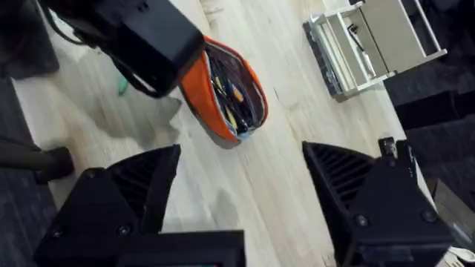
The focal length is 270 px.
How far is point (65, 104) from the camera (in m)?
0.460
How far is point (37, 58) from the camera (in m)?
0.455
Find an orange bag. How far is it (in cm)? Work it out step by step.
Position in the image: (221, 88)
Edges: (196, 114), (249, 66)
Size in the image = sqrt((249 - 196)^2 + (114 - 66)^2) = 72 px
Actual size ≈ 13.6 cm
Distance = focal length * actual size / size in the image = 270 * 13.6 / 72 = 51.0 cm
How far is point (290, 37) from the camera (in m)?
0.644
